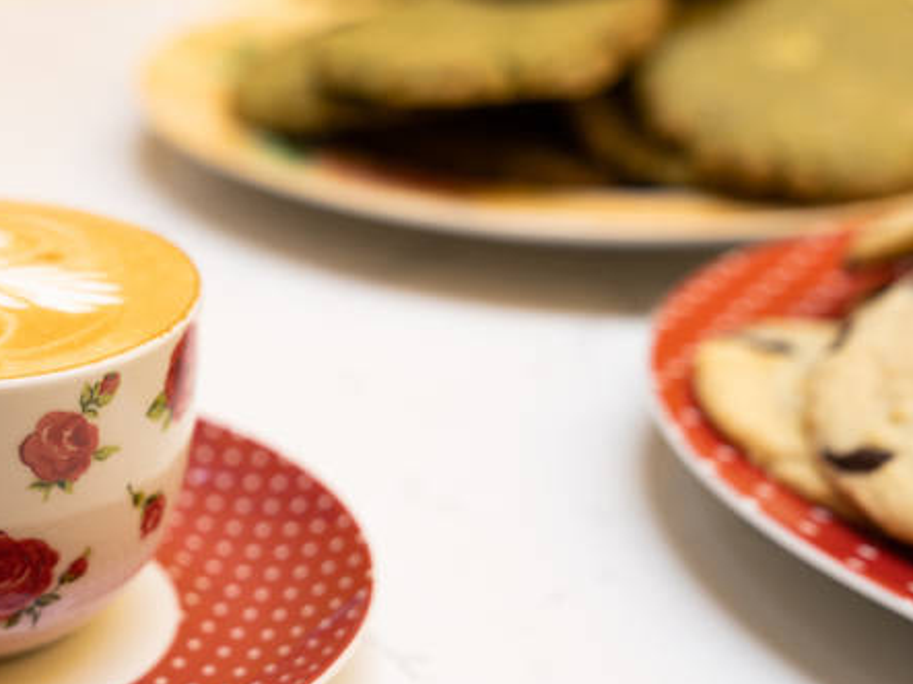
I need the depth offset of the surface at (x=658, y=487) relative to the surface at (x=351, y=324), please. -9.6 cm
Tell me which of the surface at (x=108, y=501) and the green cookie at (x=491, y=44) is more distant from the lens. The green cookie at (x=491, y=44)
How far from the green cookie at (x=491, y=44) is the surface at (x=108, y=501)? 27.1 cm
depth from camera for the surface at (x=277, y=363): 58.4 cm
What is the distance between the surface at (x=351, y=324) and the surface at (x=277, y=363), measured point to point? 3.5 cm
